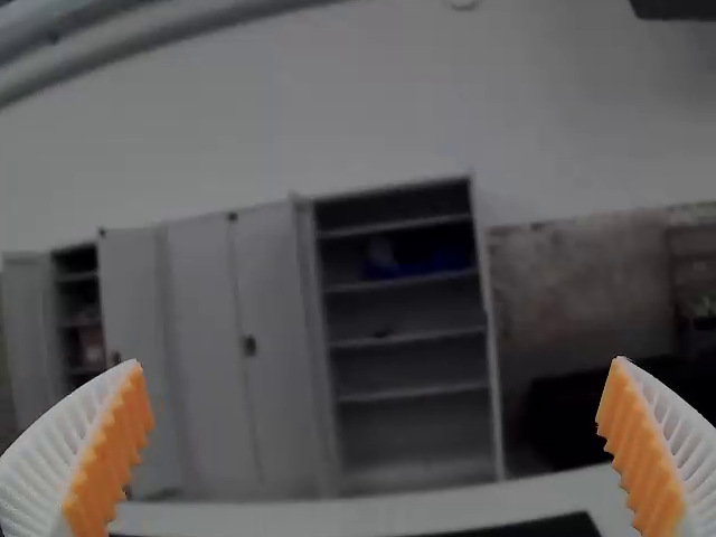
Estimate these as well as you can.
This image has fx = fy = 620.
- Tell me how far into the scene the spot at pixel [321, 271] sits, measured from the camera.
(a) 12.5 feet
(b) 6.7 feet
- (a)
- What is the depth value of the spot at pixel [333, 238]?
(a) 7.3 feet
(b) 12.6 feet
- (b)
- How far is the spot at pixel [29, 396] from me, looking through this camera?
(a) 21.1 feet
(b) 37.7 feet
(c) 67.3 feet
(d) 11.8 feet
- (d)
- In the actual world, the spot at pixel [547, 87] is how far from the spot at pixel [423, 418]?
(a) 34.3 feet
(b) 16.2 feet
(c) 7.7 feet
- (c)
